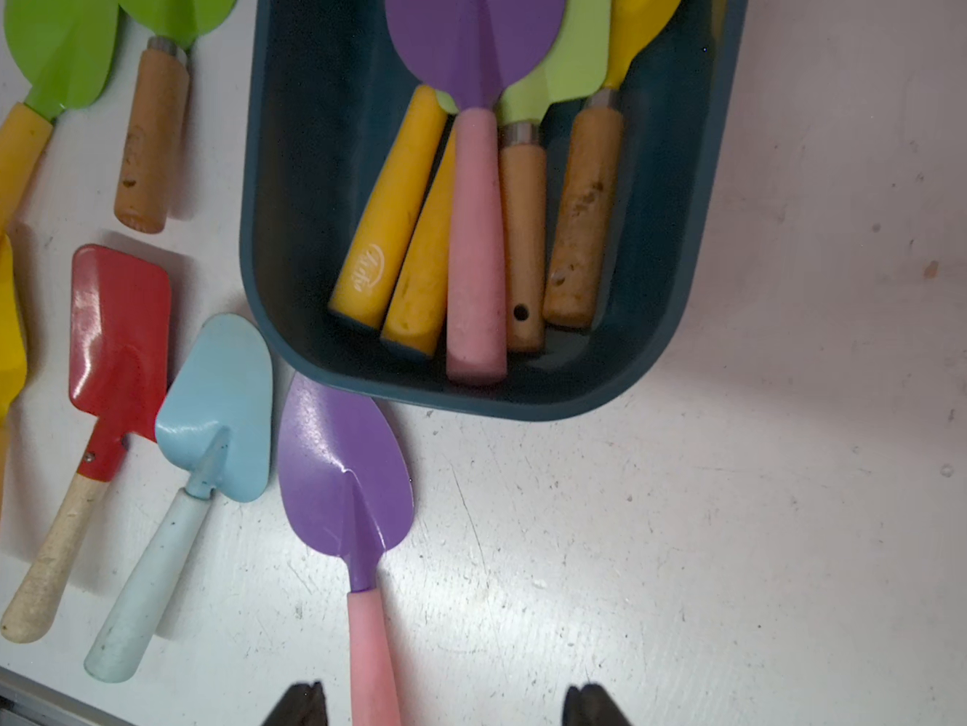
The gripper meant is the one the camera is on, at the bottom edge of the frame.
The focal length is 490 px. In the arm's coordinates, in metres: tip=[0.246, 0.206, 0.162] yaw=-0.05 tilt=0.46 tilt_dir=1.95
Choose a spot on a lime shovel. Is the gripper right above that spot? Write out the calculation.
Lime shovel: pixel (59, 34)
Going straight down, the gripper lands at: (519, 529)
Offset right in the picture ≈ -0.250 m
Offset up in the picture ≈ 0.243 m
Picture right, in the arm's axes = (cos(yaw), sin(yaw)) = (cos(-0.05), sin(-0.05)) = (0.999, -0.050)
Picture up, in the arm's axes = (-sin(yaw), cos(yaw)) = (0.050, 0.999)
Move = offset right × picture right + offset up × picture up = -0.250 × (0.999, -0.050) + 0.243 × (0.050, 0.999) = (-0.238, 0.255) m
New position = tip + move = (0.246, 0.206) + (-0.238, 0.255) = (0.008, 0.461) m
Length of the move = √((-0.238)² + 0.255²) = 0.349 m
Lined up (within 0.02 m)? 0.349 ≥ 0.02, so no
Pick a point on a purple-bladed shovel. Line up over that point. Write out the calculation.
Purple-bladed shovel: pixel (471, 46)
Going straight down, the gripper lands at: (519, 529)
Offset right in the picture ≈ -0.020 m
Offset up in the picture ≈ 0.191 m
Picture right, in the arm's axes = (cos(yaw), sin(yaw)) = (cos(-0.05), sin(-0.05)) = (0.999, -0.050)
Picture up, in the arm's axes = (-sin(yaw), cos(yaw)) = (0.050, 0.999)
Move = offset right × picture right + offset up × picture up = -0.020 × (0.999, -0.050) + 0.191 × (0.050, 0.999) = (-0.010, 0.192) m
New position = tip + move = (0.246, 0.206) + (-0.010, 0.192) = (0.236, 0.398) m
Length of the move = √((-0.010)² + 0.192²) = 0.192 m
Already lined up (within 0.02 m)? 0.192 ≥ 0.02, so no
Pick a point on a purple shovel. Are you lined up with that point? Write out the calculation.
Purple shovel: pixel (344, 480)
Going straight down, the gripper lands at: (519, 529)
Offset right in the picture ≈ -0.091 m
Offset up in the picture ≈ 0.020 m
Picture right, in the arm's axes = (cos(yaw), sin(yaw)) = (cos(-0.05), sin(-0.05)) = (0.999, -0.050)
Picture up, in the arm's axes = (-sin(yaw), cos(yaw)) = (0.050, 0.999)
Move = offset right × picture right + offset up × picture up = -0.091 × (0.999, -0.050) + 0.020 × (0.050, 0.999) = (-0.090, 0.025) m
New position = tip + move = (0.246, 0.206) + (-0.090, 0.025) = (0.156, 0.231) m
Length of the move = √((-0.090)² + 0.025²) = 0.093 m
Lined up (within 0.02 m)? 0.093 ≥ 0.02, so no
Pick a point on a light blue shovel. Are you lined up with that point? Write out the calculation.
Light blue shovel: pixel (214, 416)
Going straight down, the gripper lands at: (519, 529)
Offset right in the picture ≈ -0.165 m
Offset up in the picture ≈ 0.051 m
Picture right, in the arm's axes = (cos(yaw), sin(yaw)) = (cos(-0.05), sin(-0.05)) = (0.999, -0.050)
Picture up, in the arm's axes = (-sin(yaw), cos(yaw)) = (0.050, 0.999)
Move = offset right × picture right + offset up × picture up = -0.165 × (0.999, -0.050) + 0.051 × (0.050, 0.999) = (-0.162, 0.059) m
New position = tip + move = (0.246, 0.206) + (-0.162, 0.059) = (0.084, 0.265) m
Length of the move = √((-0.162)² + 0.059²) = 0.172 m
Lined up (within 0.02 m)? 0.172 ≥ 0.02, so no
